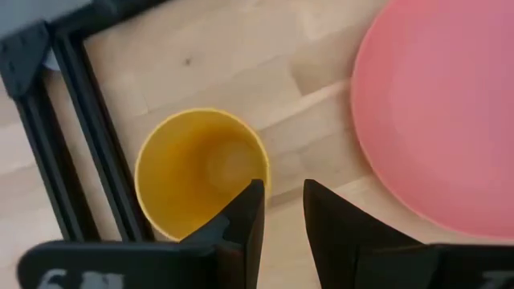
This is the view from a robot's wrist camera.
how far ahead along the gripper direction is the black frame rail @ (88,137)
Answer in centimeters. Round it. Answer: 13 cm
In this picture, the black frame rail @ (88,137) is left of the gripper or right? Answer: left
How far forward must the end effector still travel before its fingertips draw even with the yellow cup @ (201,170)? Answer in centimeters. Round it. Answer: 10 cm
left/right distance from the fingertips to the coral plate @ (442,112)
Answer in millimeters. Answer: right: 158 mm
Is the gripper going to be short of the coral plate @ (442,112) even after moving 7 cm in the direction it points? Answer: yes
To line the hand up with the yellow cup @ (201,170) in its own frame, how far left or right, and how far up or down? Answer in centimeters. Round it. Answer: left: 6 cm and down: 4 cm
